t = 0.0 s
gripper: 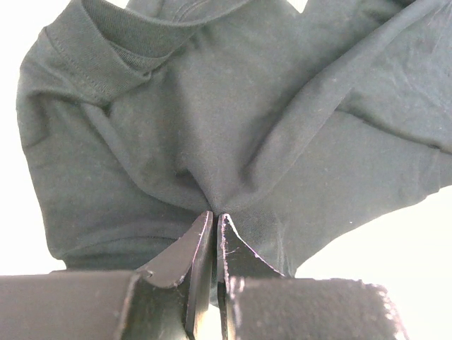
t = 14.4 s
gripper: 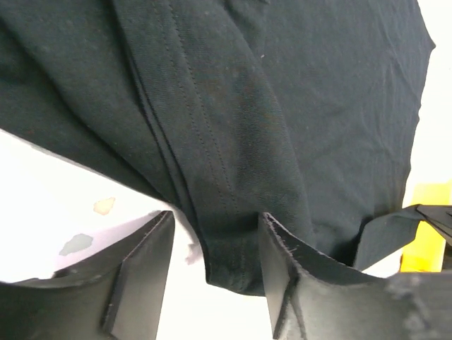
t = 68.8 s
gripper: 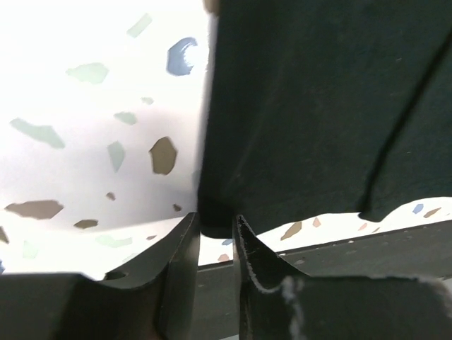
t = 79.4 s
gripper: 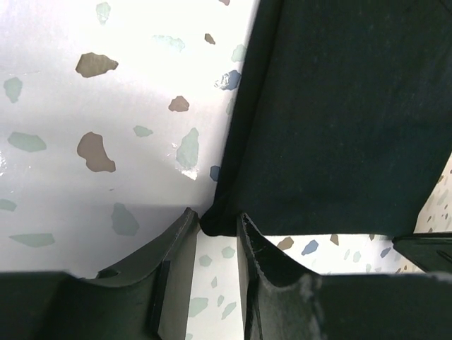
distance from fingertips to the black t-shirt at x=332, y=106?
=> Approximately 10.4 cm.
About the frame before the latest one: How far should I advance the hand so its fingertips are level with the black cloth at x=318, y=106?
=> Something like 3.4 cm.
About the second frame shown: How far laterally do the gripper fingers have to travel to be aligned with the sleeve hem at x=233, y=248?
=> Probably 1.0 cm right.
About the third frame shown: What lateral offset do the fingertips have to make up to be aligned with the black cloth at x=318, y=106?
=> For the black cloth at x=318, y=106: 5.2 cm right.
